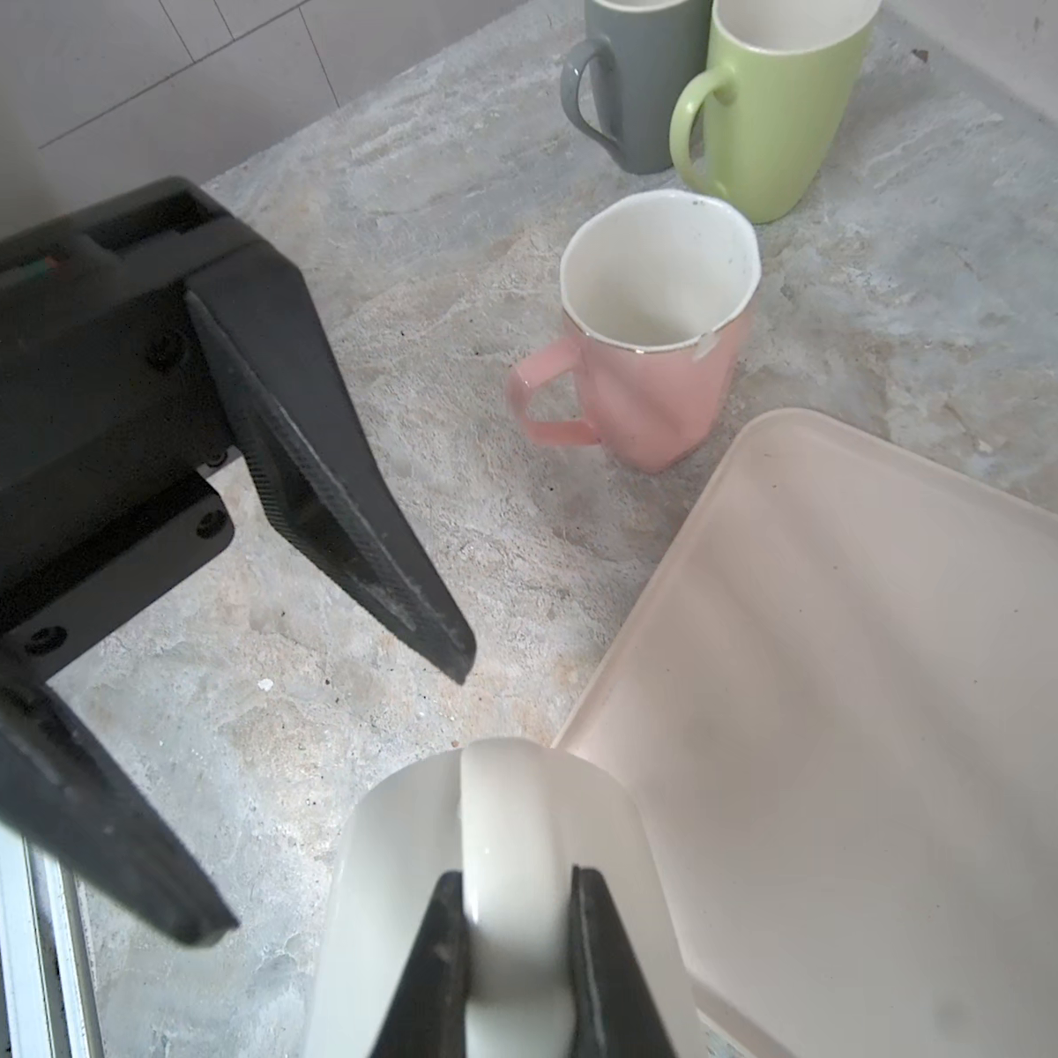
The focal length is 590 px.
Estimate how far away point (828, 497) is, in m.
0.332
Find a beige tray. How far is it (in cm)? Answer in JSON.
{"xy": [1014, 784], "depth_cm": 26.9}
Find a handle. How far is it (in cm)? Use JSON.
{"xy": [567, 438], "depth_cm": 33.4}
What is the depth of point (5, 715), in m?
0.087
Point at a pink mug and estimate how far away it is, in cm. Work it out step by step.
Location: (661, 258)
Edge pixels: (562, 298), (735, 360)
Size in pixels = √((735 − 562)² + (360 − 298)²) = 184 px
Real size ≈ 8.4 cm
Depth = focal length × real size / size in pixels = 590 × 8.4 / 184 = 26.9 cm
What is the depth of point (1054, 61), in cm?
36.5
